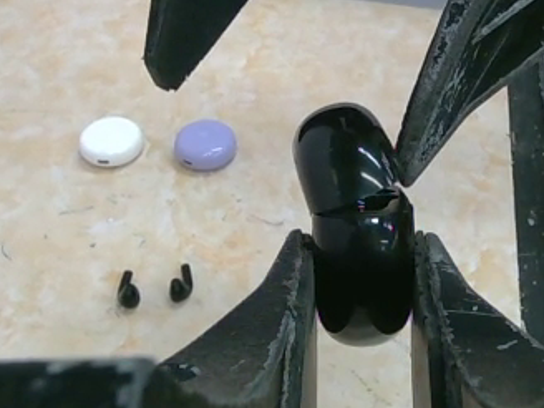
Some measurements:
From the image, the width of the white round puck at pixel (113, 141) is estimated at 5 centimetres.
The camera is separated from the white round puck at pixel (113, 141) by 51 centimetres.
